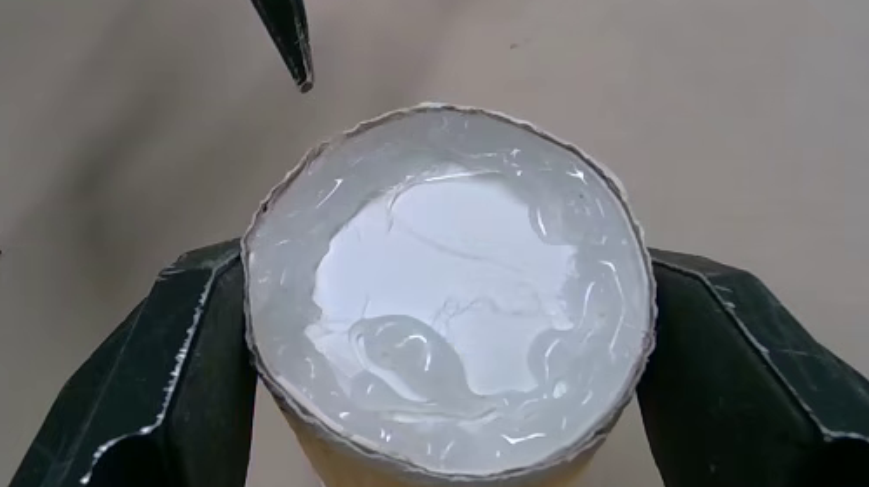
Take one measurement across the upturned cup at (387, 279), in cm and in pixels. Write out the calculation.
Physical size ≈ 5.3 cm
Edge pixels: (266, 200), (612, 425)
Size in pixels = sqrt((612 - 266)^2 + (425 - 200)^2) = 413 px
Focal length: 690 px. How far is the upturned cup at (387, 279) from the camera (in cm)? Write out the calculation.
Depth = focal length * physical size / size in pixels = 690 * 5.3 / 413 = 8.9 cm
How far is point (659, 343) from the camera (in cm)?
8.9
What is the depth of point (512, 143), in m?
0.100
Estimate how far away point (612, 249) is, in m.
0.088
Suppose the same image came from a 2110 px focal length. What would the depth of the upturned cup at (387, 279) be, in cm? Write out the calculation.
Depth = focal length * physical size / size in pixels = 2110 * 5.3 / 413 = 27.1 cm
